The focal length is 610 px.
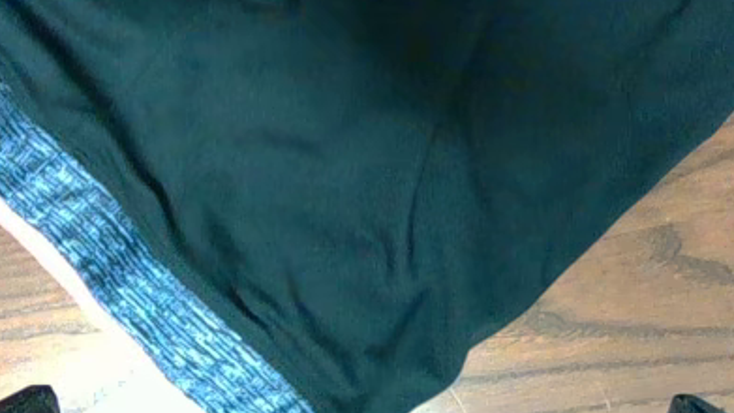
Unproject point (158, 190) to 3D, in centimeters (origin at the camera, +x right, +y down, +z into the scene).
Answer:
(-9.4, -0.7, 27.4)

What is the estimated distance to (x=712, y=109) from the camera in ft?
0.909

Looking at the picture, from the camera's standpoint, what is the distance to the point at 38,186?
268 millimetres

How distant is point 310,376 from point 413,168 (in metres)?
0.106

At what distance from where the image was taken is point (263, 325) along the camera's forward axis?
277 millimetres

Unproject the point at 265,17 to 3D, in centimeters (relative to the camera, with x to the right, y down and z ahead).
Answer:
(-4.6, -8.5, 27.5)

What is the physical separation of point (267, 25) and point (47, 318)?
166 mm

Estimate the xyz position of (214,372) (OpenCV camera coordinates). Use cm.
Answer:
(-6.9, 7.6, 27.6)

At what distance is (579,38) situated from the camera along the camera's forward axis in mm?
280

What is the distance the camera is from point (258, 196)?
276 millimetres

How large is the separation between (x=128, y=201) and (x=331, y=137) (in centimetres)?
9.6

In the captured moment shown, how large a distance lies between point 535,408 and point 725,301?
0.101 m

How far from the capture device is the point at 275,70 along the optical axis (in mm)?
276

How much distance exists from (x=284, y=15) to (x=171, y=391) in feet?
0.584

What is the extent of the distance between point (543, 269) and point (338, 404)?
0.368 feet

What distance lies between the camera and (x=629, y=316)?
11.05 inches

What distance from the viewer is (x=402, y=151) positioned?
0.912 ft

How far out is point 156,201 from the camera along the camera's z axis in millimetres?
273
